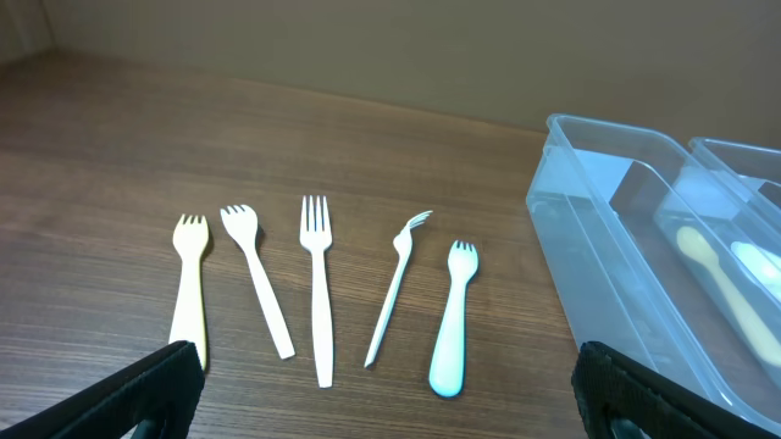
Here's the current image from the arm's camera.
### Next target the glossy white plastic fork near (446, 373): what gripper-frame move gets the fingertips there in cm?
right 4 centimeters / down 13 centimeters / forward 12 centimeters

